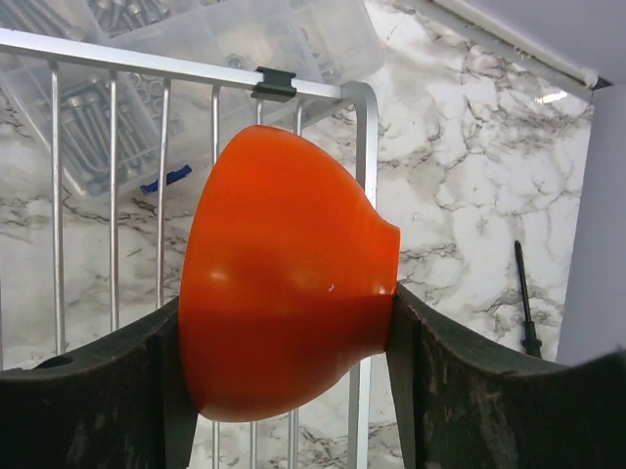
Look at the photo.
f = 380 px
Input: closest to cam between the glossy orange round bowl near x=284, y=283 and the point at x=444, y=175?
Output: the glossy orange round bowl near x=284, y=283
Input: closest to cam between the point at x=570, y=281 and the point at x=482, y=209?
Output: the point at x=482, y=209
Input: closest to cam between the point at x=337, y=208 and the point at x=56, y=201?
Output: the point at x=337, y=208
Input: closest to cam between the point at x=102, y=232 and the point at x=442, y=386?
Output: the point at x=442, y=386
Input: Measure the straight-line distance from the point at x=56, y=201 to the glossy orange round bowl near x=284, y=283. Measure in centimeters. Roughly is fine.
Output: 13 centimetres
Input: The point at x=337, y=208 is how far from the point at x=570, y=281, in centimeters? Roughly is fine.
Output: 43 centimetres
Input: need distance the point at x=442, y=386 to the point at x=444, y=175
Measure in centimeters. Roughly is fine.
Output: 29 centimetres
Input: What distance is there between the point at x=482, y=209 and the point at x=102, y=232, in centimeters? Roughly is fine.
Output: 31 centimetres
